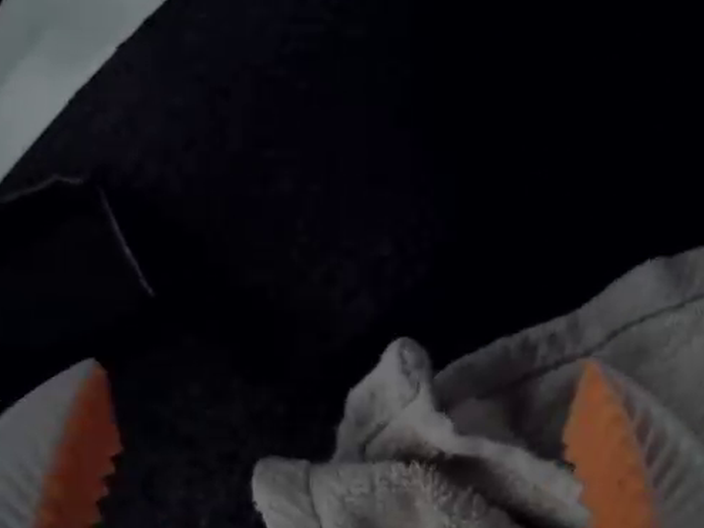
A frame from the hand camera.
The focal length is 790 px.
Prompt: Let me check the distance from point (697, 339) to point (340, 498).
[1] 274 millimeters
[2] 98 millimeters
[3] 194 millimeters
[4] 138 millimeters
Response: [2]

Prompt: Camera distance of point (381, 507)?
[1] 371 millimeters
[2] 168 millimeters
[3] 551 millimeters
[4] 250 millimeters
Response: [2]

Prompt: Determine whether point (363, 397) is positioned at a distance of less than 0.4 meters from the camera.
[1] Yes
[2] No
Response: [1]

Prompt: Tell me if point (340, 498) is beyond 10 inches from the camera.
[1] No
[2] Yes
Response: [1]

